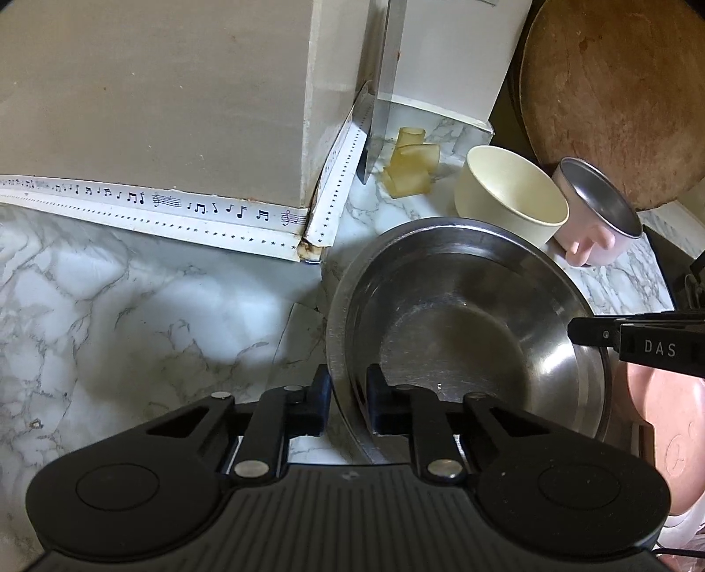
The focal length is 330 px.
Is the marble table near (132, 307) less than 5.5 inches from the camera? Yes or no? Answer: No
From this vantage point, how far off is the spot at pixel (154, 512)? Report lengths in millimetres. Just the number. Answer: 42
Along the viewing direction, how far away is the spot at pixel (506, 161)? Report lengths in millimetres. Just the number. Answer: 300
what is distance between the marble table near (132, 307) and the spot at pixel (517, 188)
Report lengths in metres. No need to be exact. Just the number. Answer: 0.38
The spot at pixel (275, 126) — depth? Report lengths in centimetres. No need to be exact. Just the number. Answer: 13
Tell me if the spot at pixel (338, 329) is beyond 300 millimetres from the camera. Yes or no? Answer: No
